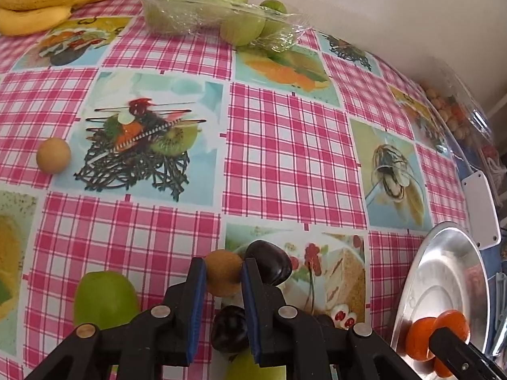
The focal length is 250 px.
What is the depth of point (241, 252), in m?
0.154
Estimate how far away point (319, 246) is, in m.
0.165
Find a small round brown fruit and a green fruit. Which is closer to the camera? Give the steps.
Small round brown fruit: pixel (224, 264), depth ≈ 12.3 cm
Green fruit: pixel (105, 300), depth ≈ 10.0 cm
Depths: 10.0 < 12.3
Closer: green fruit
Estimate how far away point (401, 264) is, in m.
0.175
